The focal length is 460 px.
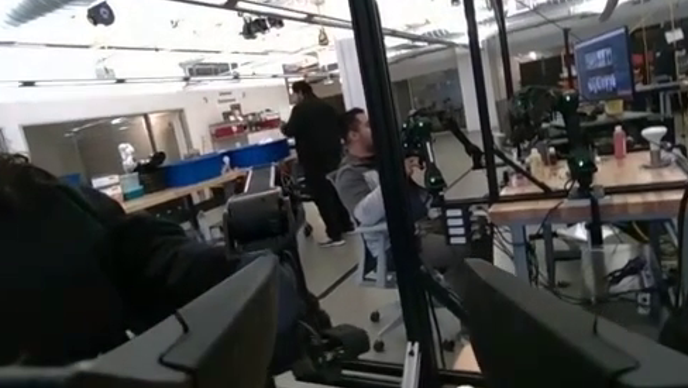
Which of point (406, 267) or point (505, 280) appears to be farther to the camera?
point (406, 267)

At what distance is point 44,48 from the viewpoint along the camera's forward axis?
4605 mm

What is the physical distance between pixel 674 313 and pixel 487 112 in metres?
1.495

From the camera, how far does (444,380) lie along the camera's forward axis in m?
0.804

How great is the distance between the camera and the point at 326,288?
12.257 feet

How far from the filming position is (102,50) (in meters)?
4.834

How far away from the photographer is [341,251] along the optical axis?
4585 mm

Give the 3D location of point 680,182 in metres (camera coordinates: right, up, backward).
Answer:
(1.285, 0.043, -1.772)

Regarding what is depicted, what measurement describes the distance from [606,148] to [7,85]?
522.7 centimetres

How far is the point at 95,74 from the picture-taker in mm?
4826

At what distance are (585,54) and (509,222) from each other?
181.8 cm

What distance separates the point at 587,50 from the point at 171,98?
420.3cm

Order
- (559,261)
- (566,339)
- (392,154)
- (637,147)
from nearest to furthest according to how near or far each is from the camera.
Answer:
1. (566,339)
2. (392,154)
3. (637,147)
4. (559,261)

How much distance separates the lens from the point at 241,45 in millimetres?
5476

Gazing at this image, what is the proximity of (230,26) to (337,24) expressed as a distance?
1.273 meters

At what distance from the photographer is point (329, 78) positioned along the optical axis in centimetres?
580.4

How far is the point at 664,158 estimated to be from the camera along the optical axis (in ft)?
6.937

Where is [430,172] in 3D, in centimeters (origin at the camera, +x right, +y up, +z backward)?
(39.6, 9.7, -211.7)

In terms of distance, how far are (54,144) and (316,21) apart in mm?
3148

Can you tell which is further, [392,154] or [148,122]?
[148,122]

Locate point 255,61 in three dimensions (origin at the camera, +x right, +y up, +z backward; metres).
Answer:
(-1.077, 1.615, -5.577)

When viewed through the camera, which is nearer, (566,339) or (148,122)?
(566,339)

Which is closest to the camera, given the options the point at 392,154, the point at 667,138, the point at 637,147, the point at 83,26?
the point at 392,154
